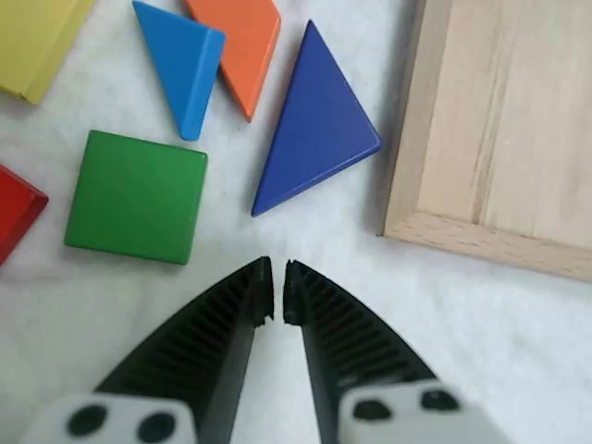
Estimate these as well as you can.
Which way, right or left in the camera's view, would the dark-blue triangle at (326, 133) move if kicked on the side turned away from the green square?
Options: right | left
left

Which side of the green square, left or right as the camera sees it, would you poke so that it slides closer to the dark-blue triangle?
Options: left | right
left

